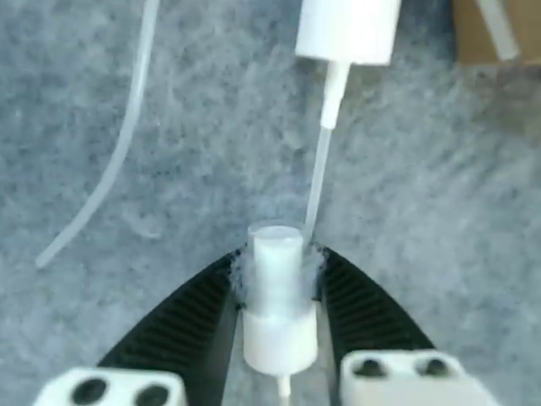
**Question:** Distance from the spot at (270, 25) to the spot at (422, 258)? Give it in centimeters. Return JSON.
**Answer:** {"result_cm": 8.3}

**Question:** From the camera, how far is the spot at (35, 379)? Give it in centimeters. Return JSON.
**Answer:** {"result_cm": 14.9}

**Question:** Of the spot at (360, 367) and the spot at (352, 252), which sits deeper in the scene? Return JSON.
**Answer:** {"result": "spot at (352, 252)"}

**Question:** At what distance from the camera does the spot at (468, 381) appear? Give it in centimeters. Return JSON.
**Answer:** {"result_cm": 7.2}

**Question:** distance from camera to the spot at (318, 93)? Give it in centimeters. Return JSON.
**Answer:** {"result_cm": 10.6}

